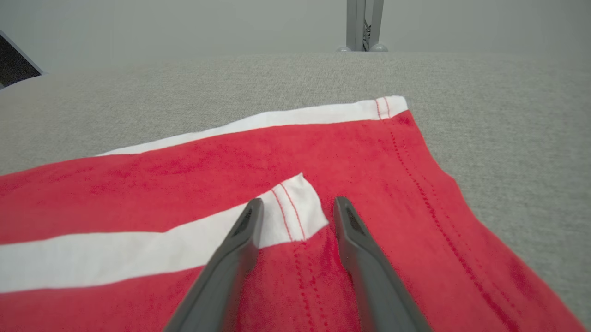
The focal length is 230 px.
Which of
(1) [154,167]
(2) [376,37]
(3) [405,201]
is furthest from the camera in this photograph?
(2) [376,37]

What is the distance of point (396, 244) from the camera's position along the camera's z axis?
3.58 inches

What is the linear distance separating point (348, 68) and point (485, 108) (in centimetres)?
10.7

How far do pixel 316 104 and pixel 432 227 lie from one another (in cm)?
10.6

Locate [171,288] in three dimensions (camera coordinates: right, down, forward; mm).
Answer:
(-48, 48, 90)

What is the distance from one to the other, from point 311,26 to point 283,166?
0.420m

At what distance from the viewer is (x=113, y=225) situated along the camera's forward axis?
0.363 ft

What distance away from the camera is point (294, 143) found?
129 millimetres

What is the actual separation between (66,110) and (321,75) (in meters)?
0.237

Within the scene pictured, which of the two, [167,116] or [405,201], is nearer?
[405,201]

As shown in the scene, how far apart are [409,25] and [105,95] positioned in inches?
18.51

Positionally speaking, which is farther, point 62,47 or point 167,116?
point 62,47

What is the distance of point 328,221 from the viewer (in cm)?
10.1

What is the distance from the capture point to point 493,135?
13.1cm

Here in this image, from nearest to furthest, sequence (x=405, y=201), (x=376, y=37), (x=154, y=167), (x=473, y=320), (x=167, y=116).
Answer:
1. (x=473, y=320)
2. (x=405, y=201)
3. (x=154, y=167)
4. (x=167, y=116)
5. (x=376, y=37)

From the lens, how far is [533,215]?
100 mm

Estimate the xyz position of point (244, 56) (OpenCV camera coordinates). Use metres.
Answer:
(-0.052, -0.119, 0.246)

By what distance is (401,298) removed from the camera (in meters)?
0.061

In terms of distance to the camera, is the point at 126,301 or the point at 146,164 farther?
the point at 146,164

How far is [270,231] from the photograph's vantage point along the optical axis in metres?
0.100

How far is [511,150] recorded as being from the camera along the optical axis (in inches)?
4.87

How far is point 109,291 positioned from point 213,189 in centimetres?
5.8

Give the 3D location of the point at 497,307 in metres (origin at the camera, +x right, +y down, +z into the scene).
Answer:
(0.070, 0.048, 0.075)
